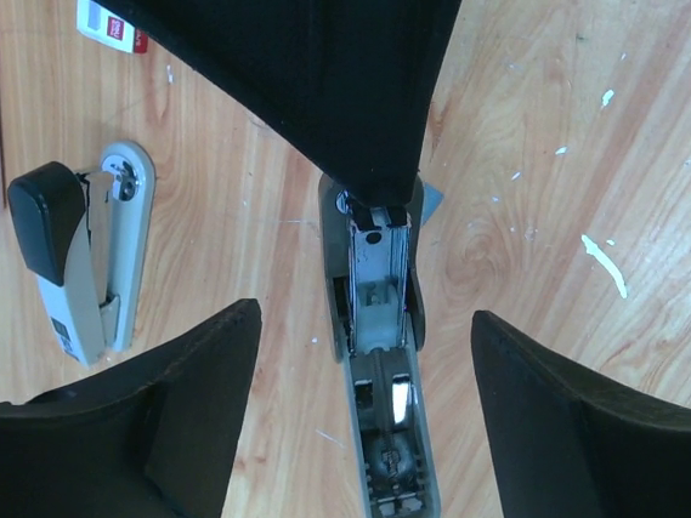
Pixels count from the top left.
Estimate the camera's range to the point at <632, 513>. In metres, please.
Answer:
About 0.059 m.
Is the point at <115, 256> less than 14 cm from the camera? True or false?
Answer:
False
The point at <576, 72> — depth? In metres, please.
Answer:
Somewhere near 0.185 m.
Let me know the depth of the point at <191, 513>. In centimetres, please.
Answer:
9.6 cm.
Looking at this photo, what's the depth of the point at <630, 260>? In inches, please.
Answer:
Around 7.9 in.
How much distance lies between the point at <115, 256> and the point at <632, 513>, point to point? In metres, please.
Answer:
Best guess: 0.314 m.
